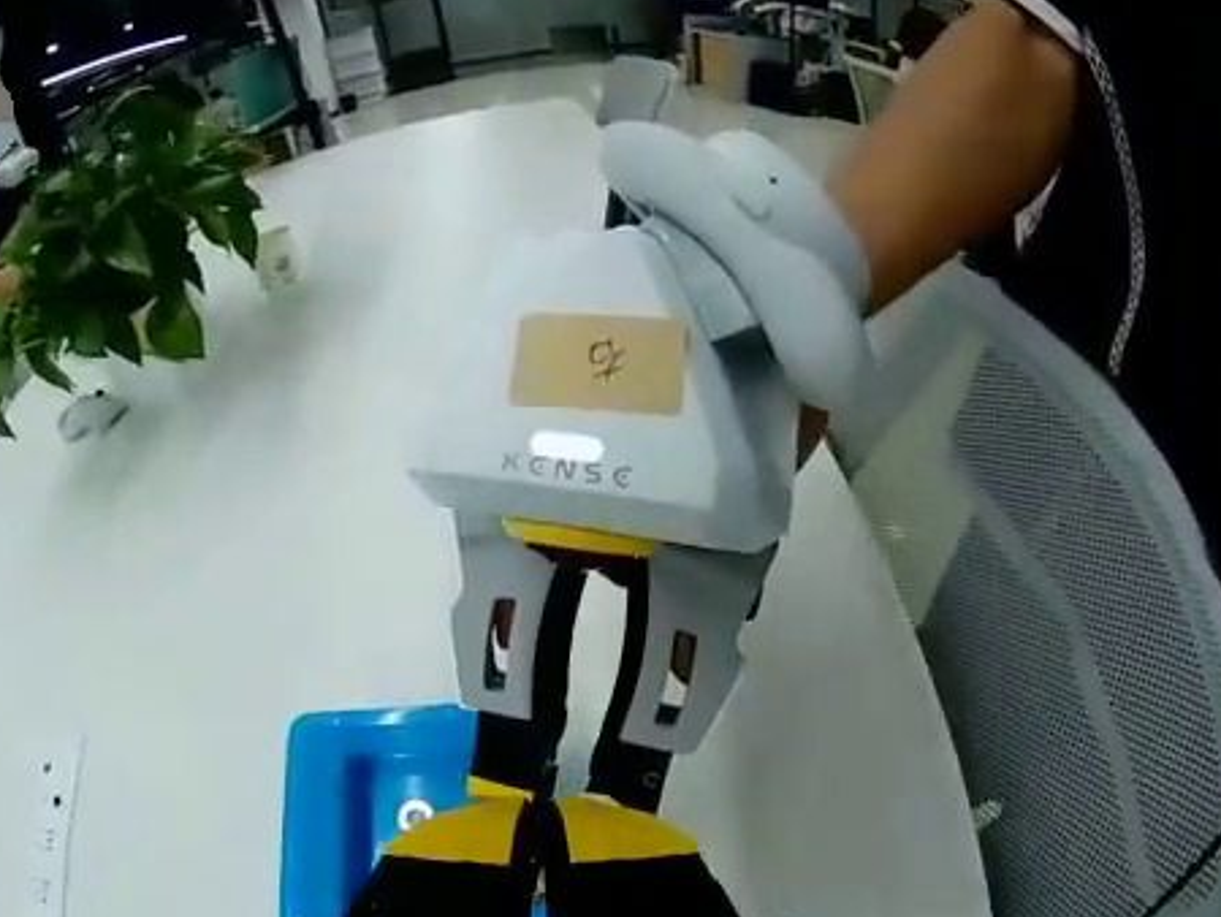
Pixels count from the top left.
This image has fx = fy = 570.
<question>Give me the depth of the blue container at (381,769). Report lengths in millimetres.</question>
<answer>281 millimetres</answer>
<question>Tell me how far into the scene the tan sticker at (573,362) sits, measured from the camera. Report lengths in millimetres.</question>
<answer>79 millimetres</answer>
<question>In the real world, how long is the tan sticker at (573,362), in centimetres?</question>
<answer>2.5 centimetres</answer>
